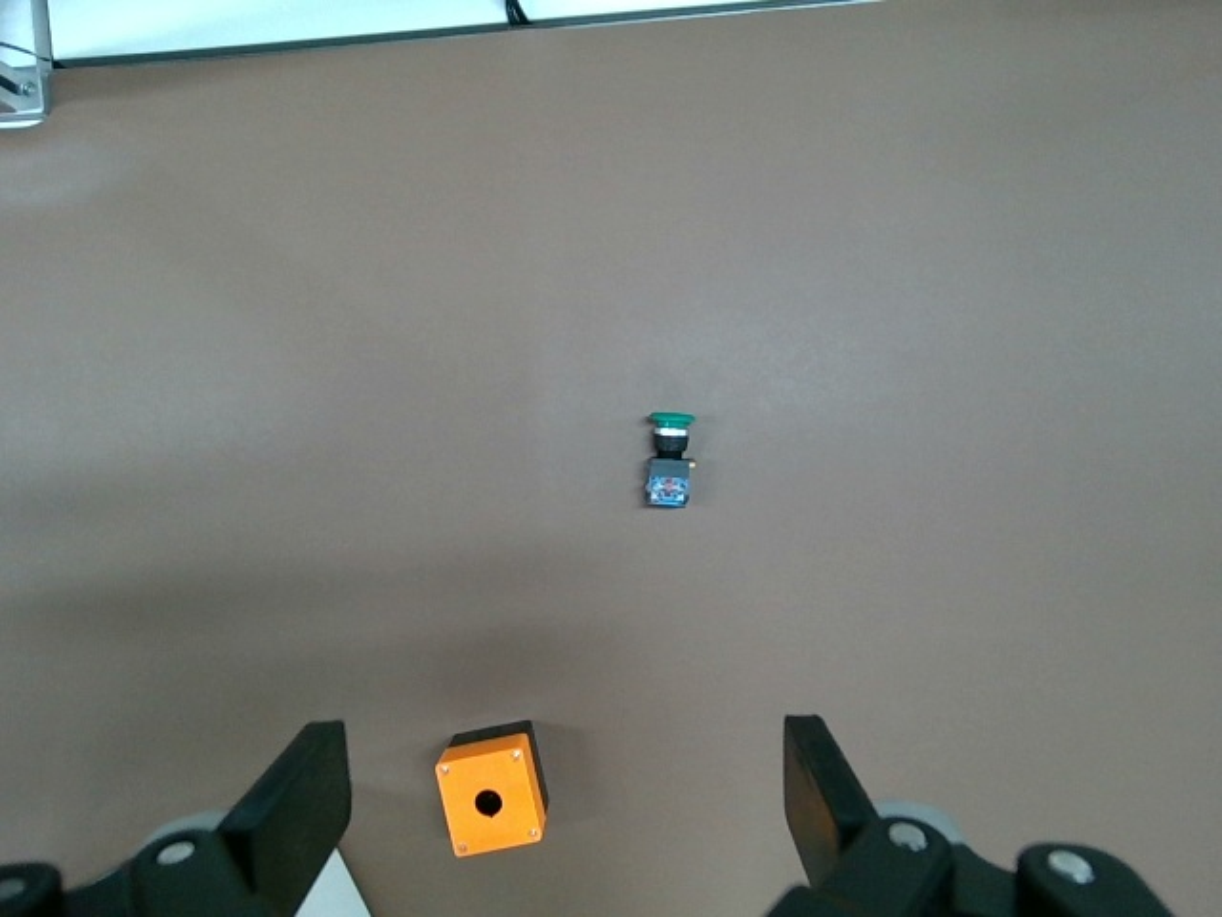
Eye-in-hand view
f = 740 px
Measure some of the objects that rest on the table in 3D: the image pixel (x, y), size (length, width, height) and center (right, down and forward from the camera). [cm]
- orange box: [491, 786]; [8.8, 8.2, 6.3]; [-9.4, 27.2, 62.3] cm

